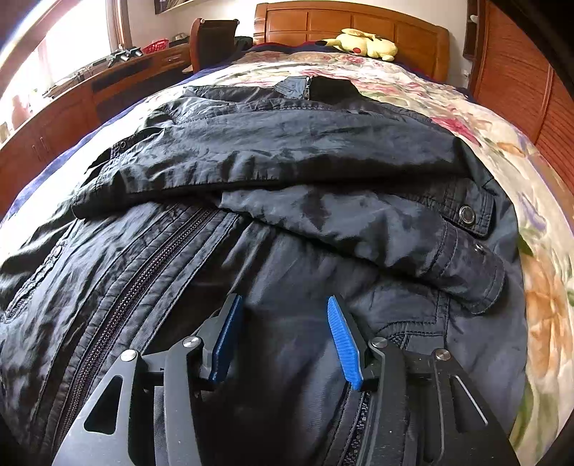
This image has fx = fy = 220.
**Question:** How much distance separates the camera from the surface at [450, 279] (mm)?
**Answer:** Approx. 97 mm.

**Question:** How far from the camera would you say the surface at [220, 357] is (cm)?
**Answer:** Approx. 7.0 cm.

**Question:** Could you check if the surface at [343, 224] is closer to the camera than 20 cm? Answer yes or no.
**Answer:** Yes.

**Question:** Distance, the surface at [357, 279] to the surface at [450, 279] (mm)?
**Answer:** Approx. 54 mm.

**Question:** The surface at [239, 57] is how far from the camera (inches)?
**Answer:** Approx. 39.8 in.

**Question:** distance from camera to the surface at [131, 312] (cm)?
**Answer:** Approx. 9.8 cm.

